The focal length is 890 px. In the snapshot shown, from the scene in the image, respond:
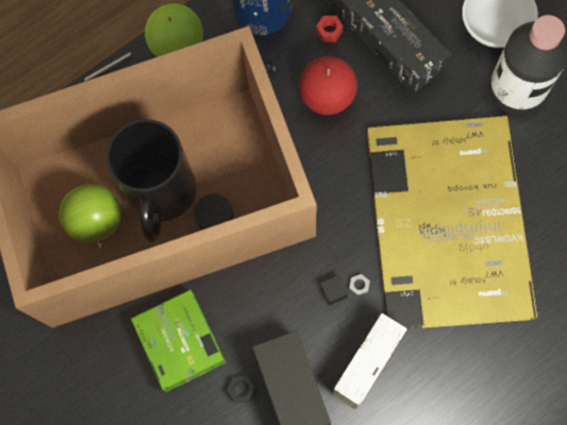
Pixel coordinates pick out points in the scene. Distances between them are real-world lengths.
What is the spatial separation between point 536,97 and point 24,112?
1.739ft

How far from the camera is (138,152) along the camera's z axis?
0.950 meters

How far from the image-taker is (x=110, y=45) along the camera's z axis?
5.437 ft

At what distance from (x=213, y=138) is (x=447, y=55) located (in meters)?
0.271

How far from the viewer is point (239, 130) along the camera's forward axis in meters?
0.993

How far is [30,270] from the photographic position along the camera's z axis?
2.880ft

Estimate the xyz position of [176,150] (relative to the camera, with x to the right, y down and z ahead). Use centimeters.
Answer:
(-11.4, -6.6, 94.1)

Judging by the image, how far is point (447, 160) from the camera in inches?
37.85

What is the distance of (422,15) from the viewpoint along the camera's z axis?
3.373ft

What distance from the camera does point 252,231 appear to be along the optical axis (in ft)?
2.805

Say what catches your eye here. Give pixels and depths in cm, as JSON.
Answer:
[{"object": "bowl", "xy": [497, 12], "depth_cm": 102.1}, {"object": "mug", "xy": [149, 166], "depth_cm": 98.1}, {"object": "block", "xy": [334, 290], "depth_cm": 92.0}]

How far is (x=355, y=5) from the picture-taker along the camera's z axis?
39.05 inches

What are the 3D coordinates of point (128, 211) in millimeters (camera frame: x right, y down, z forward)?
(-171, -1, 971)

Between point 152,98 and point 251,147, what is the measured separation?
123mm

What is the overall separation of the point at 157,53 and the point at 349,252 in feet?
1.004
